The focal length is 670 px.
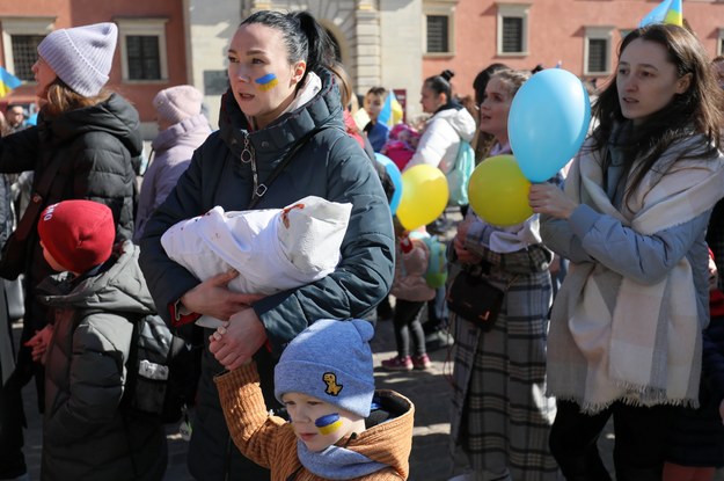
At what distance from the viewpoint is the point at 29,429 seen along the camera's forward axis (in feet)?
13.7

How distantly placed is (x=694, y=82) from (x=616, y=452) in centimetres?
141

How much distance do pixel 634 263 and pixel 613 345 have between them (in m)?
0.32

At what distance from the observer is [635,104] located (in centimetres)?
243

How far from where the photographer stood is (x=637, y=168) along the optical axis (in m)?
2.40

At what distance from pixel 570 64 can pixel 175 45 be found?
55.2 ft

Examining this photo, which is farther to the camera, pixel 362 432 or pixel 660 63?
pixel 660 63

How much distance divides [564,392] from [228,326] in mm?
1423

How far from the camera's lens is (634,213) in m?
2.40

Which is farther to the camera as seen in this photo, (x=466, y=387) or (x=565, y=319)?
(x=466, y=387)

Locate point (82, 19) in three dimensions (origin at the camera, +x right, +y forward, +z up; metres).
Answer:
(-10.32, 24.69, 8.18)

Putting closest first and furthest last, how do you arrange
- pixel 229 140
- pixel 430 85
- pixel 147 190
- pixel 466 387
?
1. pixel 229 140
2. pixel 466 387
3. pixel 147 190
4. pixel 430 85

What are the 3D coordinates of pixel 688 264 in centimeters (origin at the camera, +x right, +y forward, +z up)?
(116, 236, -9)

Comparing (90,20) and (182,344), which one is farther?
(90,20)

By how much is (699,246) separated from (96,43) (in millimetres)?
2969

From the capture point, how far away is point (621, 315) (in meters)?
2.36

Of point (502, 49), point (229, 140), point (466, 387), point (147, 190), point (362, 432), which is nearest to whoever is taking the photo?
point (362, 432)

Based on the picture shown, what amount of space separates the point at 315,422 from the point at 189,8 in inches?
961

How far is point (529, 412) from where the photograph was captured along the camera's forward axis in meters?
3.06

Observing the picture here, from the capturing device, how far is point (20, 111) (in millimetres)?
9617

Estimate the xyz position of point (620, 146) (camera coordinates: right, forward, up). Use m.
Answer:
(0.97, 2.51, 0.35)

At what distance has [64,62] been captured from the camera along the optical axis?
129 inches

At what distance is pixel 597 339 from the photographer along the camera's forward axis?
2408 millimetres
